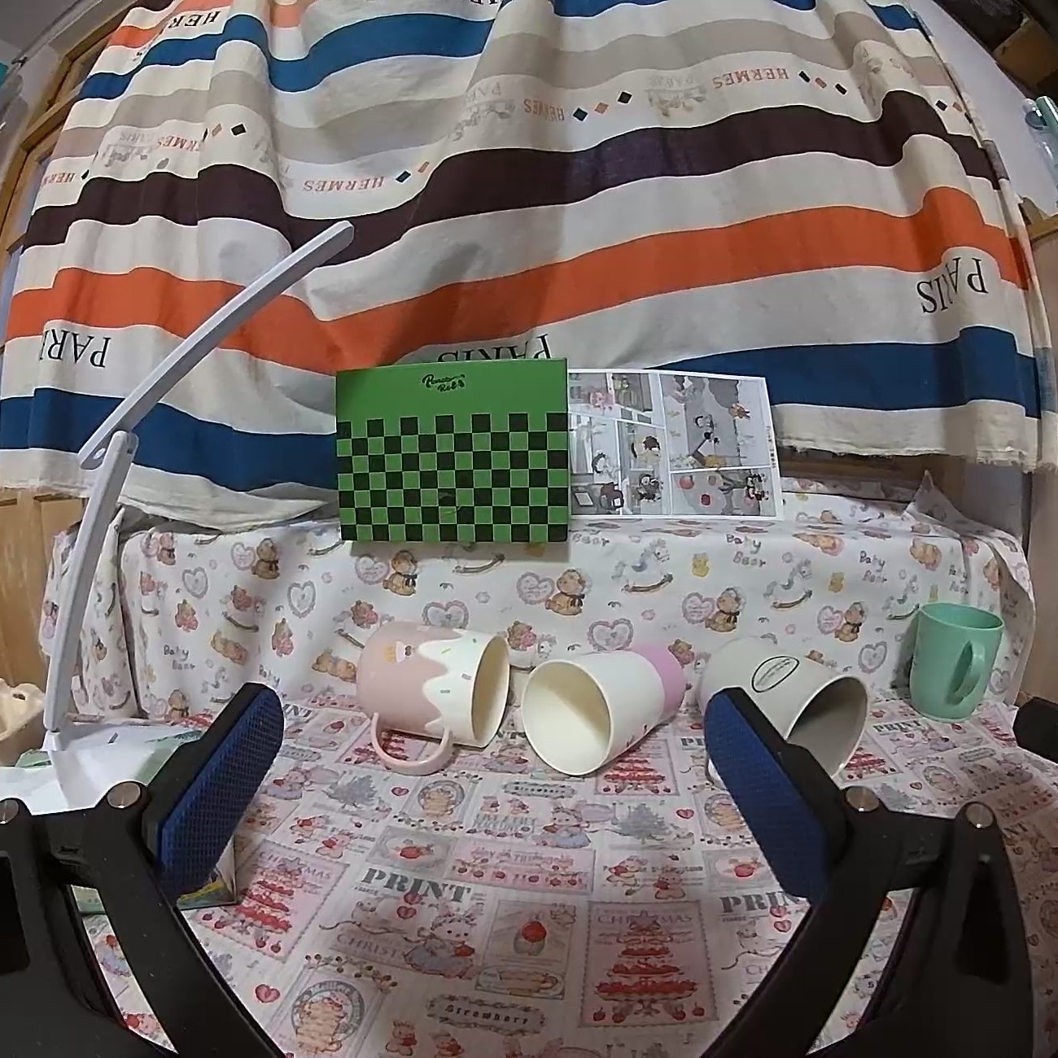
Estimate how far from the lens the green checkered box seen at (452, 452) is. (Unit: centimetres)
Roughly 35.4 centimetres.
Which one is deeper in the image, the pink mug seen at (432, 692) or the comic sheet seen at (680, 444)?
Probably the comic sheet.
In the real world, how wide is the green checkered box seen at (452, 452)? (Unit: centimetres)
roughly 17.3 centimetres
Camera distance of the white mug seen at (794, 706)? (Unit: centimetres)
About 23.7 centimetres.
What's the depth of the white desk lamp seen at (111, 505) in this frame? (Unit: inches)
About 9.9 inches.
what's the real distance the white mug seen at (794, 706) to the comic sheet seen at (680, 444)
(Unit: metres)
The distance is about 0.295 metres.
